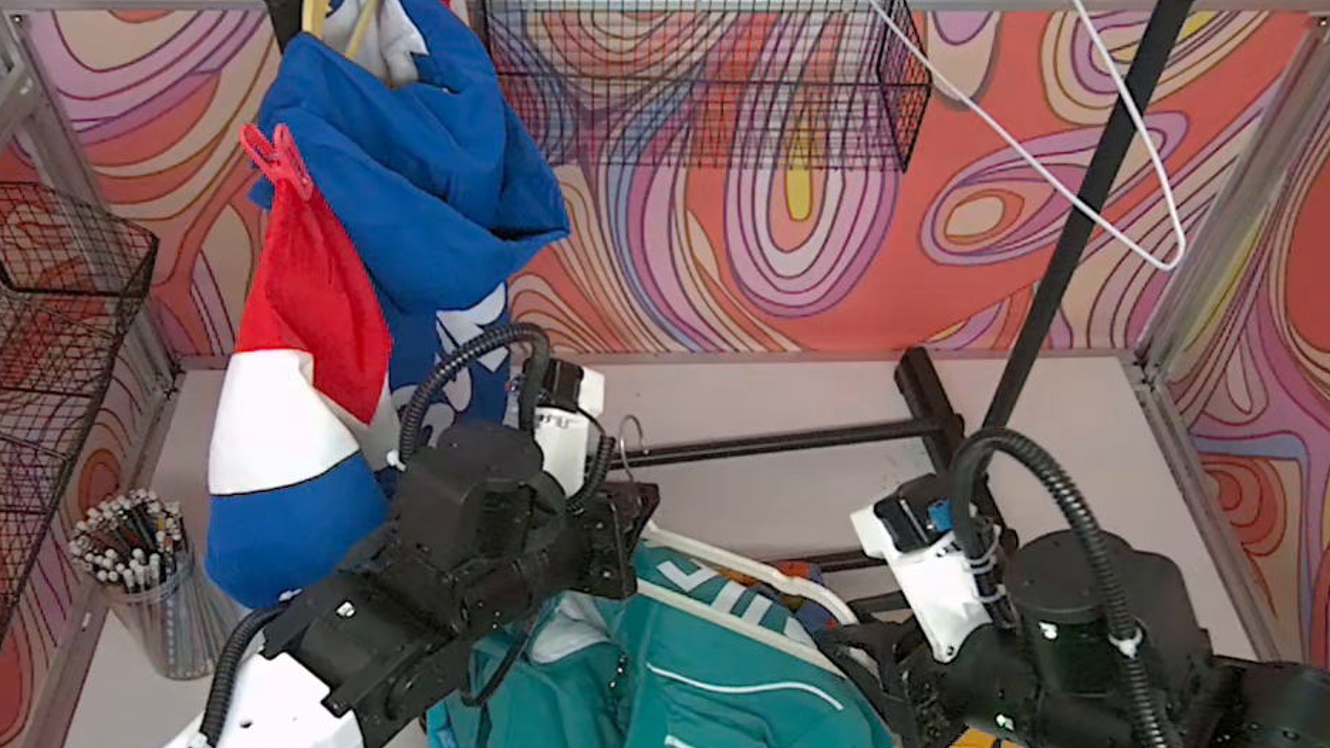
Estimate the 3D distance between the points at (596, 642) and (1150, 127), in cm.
76.3
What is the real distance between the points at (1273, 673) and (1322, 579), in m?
0.643
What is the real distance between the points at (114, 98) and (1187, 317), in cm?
116.7
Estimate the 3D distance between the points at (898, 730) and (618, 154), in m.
0.704
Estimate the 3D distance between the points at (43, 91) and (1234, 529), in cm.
128.3
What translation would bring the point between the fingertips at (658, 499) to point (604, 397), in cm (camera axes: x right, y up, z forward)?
-3.7, 6.7, -7.1
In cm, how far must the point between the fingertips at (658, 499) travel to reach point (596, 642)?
15.1
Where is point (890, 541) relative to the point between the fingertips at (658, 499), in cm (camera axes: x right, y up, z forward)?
11.6, -1.6, -17.1
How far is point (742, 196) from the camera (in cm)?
110.8
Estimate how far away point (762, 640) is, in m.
0.698
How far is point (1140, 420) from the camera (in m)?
1.183
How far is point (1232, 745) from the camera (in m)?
0.449
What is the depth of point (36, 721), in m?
0.996
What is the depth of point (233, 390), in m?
0.575
